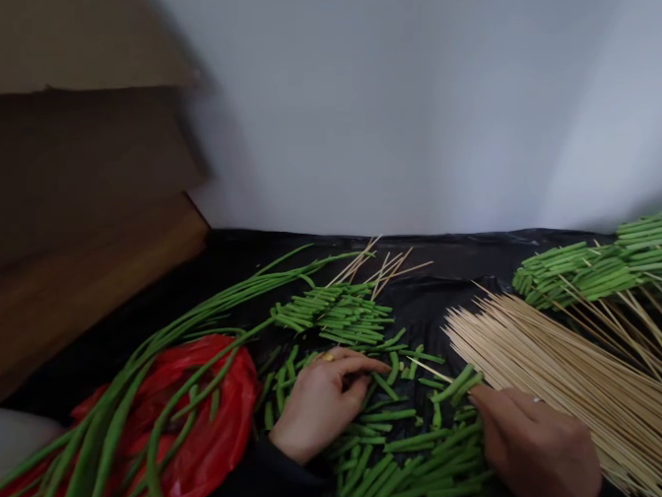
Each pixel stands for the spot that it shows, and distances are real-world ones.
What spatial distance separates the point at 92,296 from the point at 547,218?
72.7 centimetres

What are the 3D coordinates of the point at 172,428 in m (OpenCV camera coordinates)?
(-0.164, 0.252, 0.343)

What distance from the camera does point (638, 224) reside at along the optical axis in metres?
0.29

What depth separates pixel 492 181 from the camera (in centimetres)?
48.9

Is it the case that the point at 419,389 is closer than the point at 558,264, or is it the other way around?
the point at 419,389

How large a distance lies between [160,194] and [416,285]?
45.7 centimetres

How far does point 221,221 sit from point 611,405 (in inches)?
28.48

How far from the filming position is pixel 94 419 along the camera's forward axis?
34.0 centimetres

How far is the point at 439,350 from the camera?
1.171ft

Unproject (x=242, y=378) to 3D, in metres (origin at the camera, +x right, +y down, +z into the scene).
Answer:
(-0.092, 0.182, 0.335)

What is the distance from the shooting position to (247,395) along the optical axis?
0.32m

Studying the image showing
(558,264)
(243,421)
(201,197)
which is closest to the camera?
(243,421)

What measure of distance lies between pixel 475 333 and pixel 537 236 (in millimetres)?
324

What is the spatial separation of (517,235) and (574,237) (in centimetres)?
10.4

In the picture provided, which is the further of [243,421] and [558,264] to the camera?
[558,264]

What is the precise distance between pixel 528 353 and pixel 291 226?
0.51m

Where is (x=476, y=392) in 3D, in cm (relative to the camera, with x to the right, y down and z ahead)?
(12.2, 16.3, 23.2)

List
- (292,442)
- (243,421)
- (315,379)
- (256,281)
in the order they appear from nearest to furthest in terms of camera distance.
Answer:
(292,442) < (315,379) < (243,421) < (256,281)

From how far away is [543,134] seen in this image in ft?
1.38

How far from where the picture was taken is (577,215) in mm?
488

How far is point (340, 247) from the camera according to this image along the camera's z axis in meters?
0.64

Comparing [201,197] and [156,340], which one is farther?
[201,197]

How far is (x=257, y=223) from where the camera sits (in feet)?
2.21
